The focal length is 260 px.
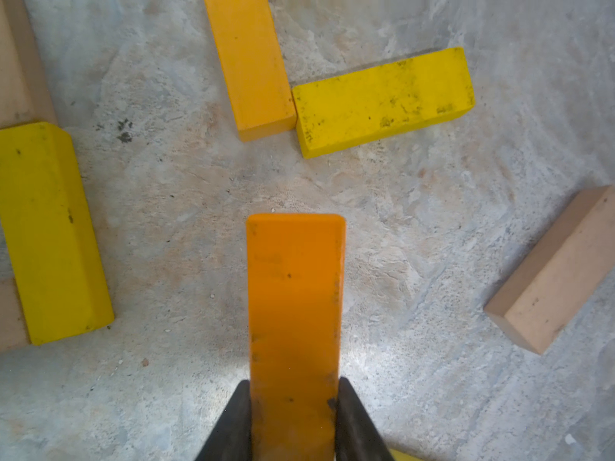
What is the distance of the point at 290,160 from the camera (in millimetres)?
134

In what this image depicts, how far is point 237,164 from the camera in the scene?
5.13 inches

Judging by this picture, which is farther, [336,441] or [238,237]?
[238,237]

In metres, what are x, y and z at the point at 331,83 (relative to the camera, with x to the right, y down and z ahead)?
(0.011, -0.065, 0.126)

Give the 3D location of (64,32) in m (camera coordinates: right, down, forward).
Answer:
(-0.118, -0.090, 0.122)

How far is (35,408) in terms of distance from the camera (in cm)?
11.3

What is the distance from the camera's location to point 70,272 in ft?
0.352

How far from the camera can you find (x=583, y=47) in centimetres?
15.9

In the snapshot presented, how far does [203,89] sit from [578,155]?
0.209m

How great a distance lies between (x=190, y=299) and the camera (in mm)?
125

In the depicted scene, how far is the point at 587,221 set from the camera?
141mm

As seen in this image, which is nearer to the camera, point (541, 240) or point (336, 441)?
point (336, 441)

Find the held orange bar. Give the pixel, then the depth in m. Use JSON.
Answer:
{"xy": [294, 287], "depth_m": 0.076}

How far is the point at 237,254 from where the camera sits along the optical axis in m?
0.129

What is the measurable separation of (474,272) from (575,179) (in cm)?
7.7

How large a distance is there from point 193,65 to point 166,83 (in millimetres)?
16

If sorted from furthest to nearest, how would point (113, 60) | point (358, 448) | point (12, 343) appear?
point (113, 60)
point (12, 343)
point (358, 448)

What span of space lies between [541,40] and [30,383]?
314 millimetres
